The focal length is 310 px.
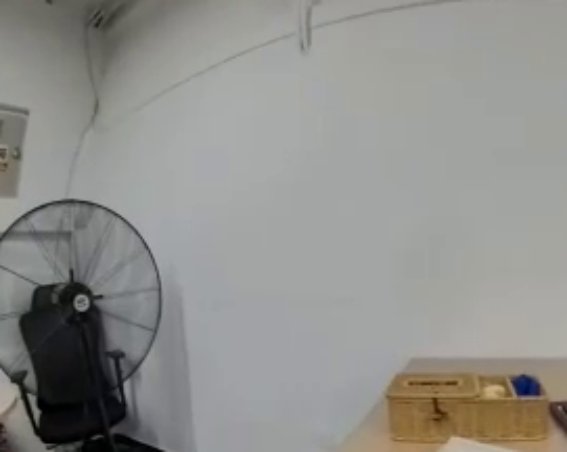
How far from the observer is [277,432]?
50.96 inches

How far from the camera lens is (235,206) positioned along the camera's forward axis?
4.926 ft

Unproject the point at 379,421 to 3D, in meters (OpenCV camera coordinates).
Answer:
(0.172, 0.405, 0.557)

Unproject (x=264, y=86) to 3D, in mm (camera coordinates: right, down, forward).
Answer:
(-109, -612, 1494)

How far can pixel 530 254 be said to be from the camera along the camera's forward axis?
30.76 inches

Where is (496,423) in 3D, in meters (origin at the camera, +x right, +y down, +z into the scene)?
(0.340, 0.336, 0.377)

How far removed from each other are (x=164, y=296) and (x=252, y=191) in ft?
2.498

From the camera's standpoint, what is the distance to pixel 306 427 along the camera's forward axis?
1.205 meters

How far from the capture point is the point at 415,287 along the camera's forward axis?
39.22 inches

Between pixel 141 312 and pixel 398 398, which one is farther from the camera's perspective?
pixel 141 312

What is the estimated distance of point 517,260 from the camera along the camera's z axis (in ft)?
2.634

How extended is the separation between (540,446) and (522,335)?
563mm

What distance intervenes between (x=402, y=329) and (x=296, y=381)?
530 mm

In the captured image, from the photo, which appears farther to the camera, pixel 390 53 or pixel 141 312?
pixel 141 312

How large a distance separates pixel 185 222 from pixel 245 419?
38.59 inches

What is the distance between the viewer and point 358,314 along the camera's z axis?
43.69 inches

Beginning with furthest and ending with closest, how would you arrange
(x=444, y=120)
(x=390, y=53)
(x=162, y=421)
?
(x=162, y=421)
(x=390, y=53)
(x=444, y=120)

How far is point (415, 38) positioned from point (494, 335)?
1.149 meters

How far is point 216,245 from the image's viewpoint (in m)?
1.548

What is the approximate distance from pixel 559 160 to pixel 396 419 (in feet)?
3.096

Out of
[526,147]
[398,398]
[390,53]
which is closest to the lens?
[398,398]

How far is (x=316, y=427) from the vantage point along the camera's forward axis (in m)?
1.175

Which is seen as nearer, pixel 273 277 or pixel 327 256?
pixel 327 256
